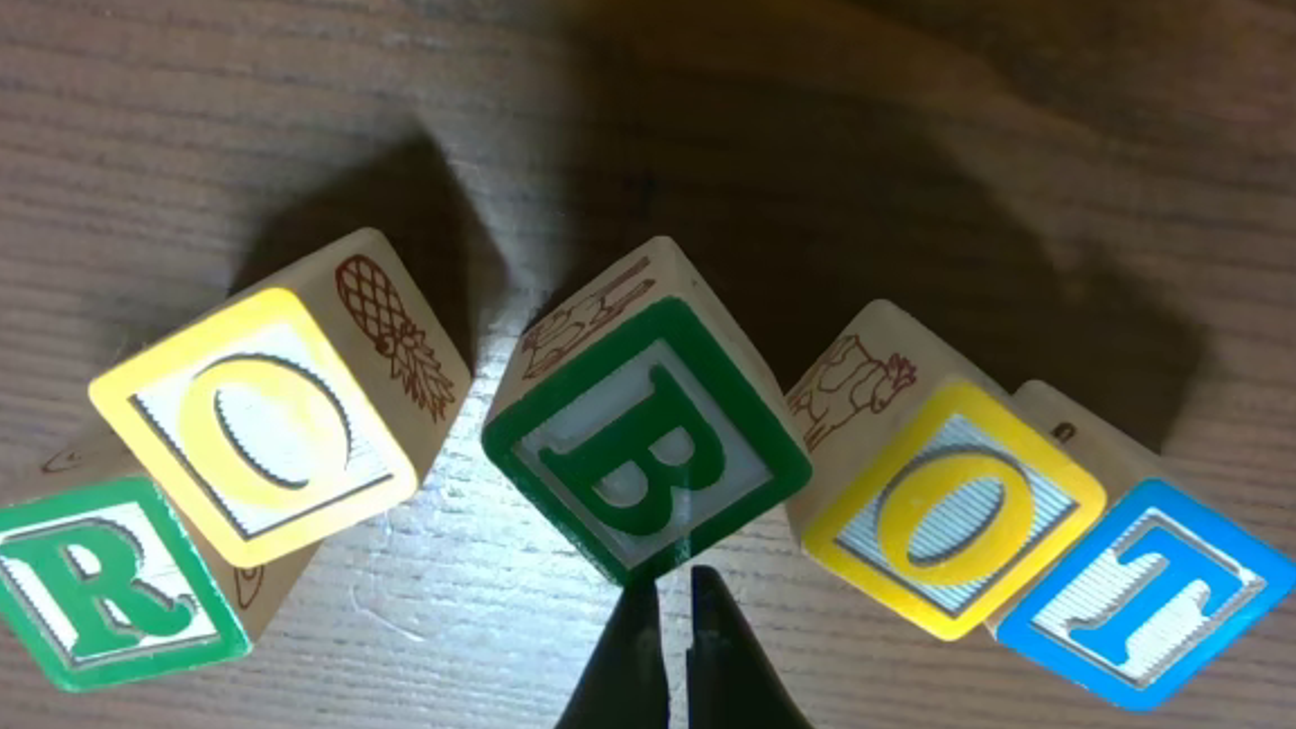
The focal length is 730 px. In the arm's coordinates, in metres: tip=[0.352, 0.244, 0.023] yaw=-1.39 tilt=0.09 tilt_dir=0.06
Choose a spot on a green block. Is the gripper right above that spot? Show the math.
Green block: at (84, 563)
Going straight down, the gripper lands at: (647, 507)
Offset right in the picture ≈ -0.073 m
Offset up in the picture ≈ 0.009 m (measured parallel to the ground, though from here the point appears below the landing spot)
Picture right, in the arm's axes = (cos(yaw), sin(yaw)) = (cos(-1.39), sin(-1.39)) = (0.180, -0.984)
Picture up, in the arm's axes = (-sin(yaw), cos(yaw)) = (0.984, 0.180)
Move = offset right × picture right + offset up × picture up = -0.073 × (0.180, -0.984) + 0.009 × (0.984, 0.180) = (-0.004, 0.073) m
Target = tip + move = (0.352, 0.244) + (-0.004, 0.073) = (0.348, 0.317) m
Length of the move = √((-0.004)² + 0.073²) = 0.073 m
Lined up (within 0.02 m)? 0.073 ≥ 0.02, so no
